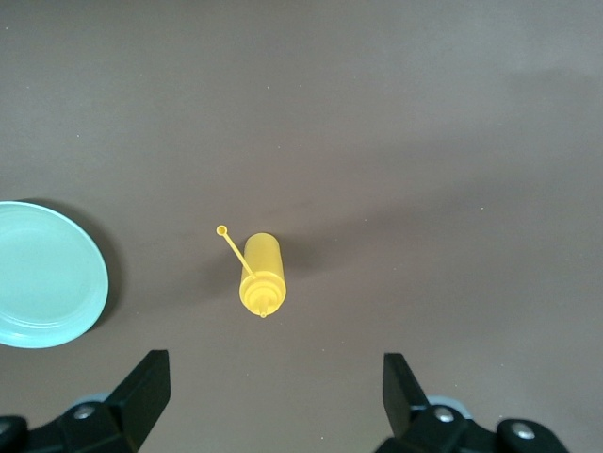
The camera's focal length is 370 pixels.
1. Of two statements, 'the mint-green plate at (53, 269) is left of the centre' and 'the mint-green plate at (53, 269) is right of the centre', which is false, the second or the first?
The second.
2. Turning the camera which way, left or right, would fail to move the mint-green plate at (53, 269) toward the centre of the frame?
Right.
